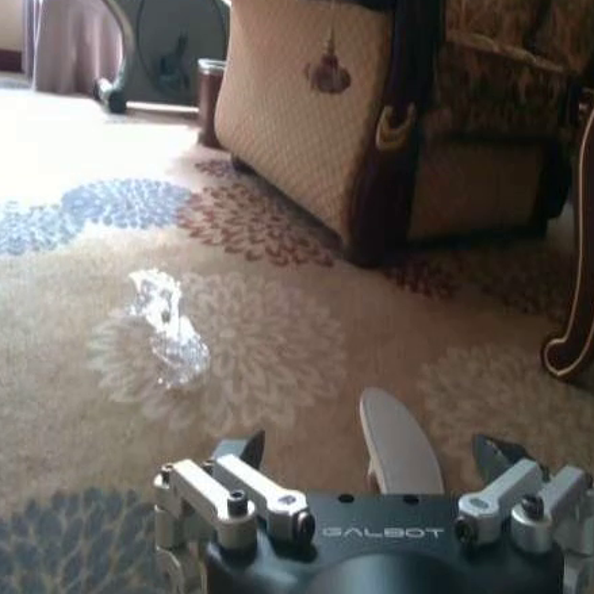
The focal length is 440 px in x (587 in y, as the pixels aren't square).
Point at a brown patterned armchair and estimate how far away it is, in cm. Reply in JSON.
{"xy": [414, 125], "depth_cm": 105.7}
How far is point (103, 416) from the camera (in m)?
0.591
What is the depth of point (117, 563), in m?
0.438
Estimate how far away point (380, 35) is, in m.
0.973
